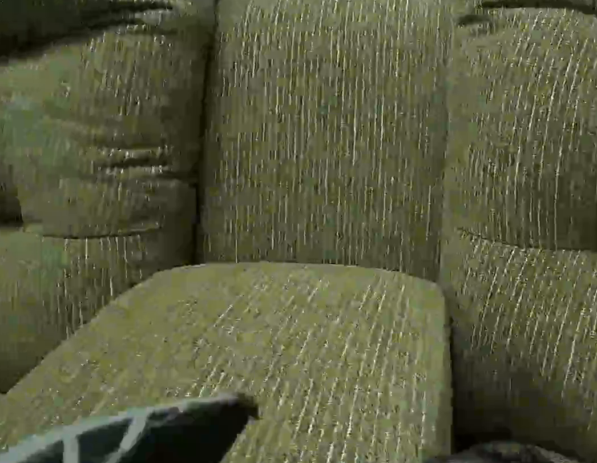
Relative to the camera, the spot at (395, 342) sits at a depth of 16.6 in.
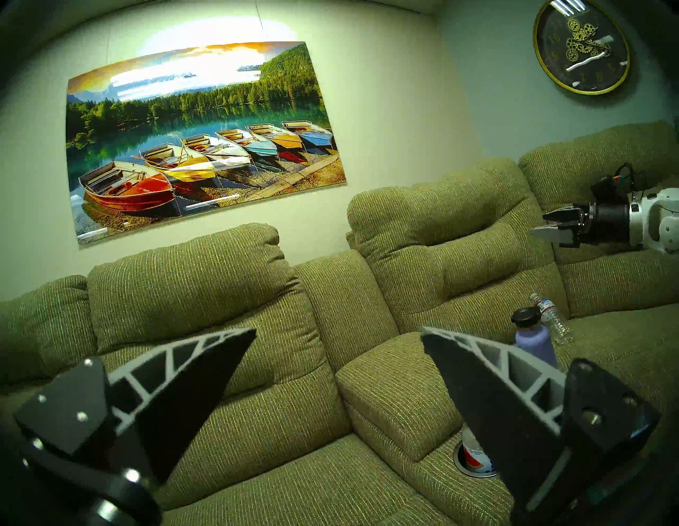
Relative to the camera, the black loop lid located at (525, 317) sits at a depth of 19.0 in.
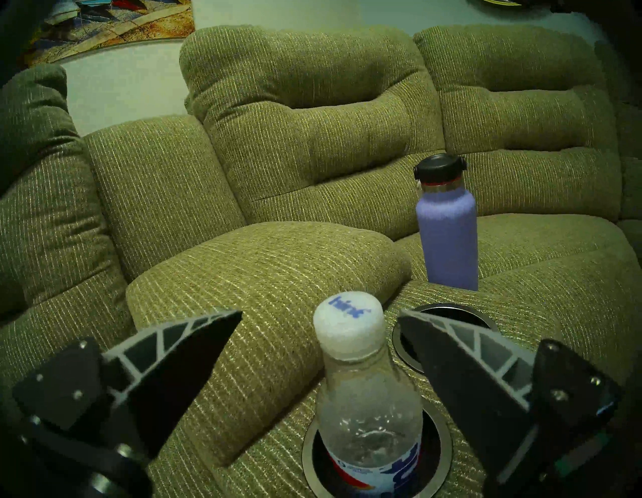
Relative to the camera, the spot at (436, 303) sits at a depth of 11.3 in.
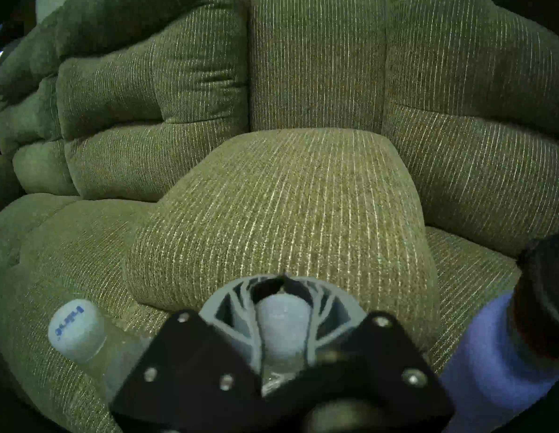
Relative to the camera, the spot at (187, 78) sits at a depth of 16.2 in.
